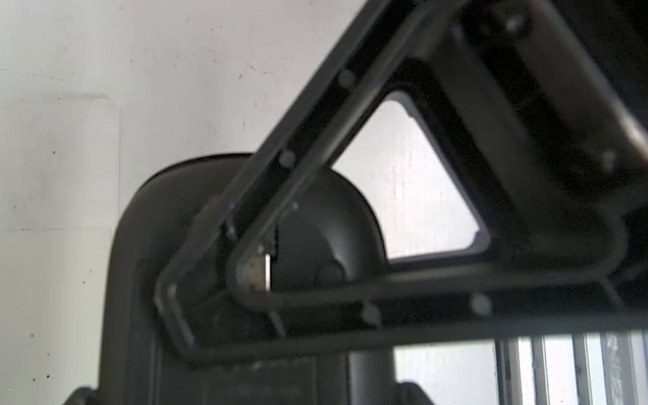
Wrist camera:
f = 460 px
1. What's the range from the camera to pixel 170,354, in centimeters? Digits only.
8.3
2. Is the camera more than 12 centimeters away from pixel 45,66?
yes
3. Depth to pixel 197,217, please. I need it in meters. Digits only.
0.087
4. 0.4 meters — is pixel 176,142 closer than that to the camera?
yes
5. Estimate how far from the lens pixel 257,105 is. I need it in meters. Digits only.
0.329
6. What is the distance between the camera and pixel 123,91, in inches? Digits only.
12.3
